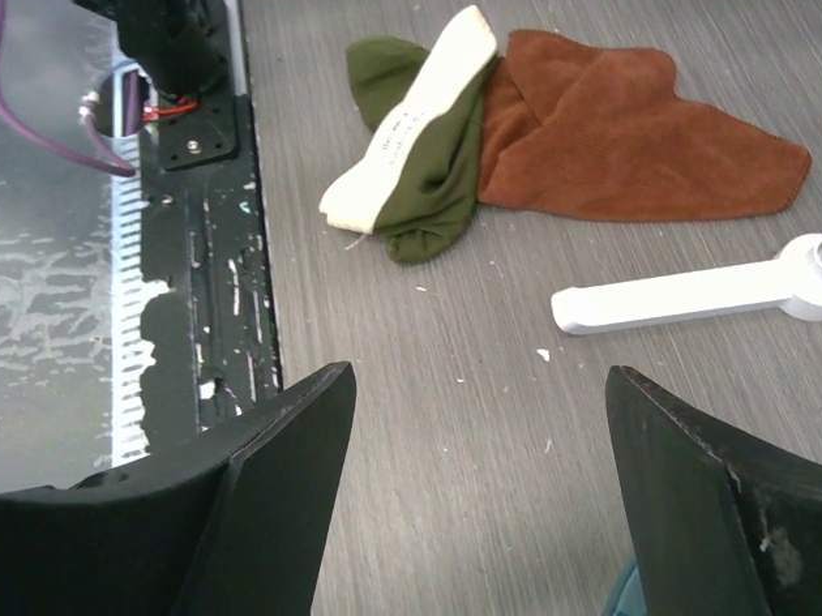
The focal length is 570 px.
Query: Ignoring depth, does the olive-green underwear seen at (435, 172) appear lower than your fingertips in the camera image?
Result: no
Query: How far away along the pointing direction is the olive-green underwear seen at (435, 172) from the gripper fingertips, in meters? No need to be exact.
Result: 0.26 meters
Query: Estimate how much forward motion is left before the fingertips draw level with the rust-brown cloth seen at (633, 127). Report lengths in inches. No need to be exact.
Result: 12 inches
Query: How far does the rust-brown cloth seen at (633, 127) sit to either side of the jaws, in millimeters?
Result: right by 113 millimeters
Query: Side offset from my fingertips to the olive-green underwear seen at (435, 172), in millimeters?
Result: left by 34 millimeters
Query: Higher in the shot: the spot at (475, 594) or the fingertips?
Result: the fingertips
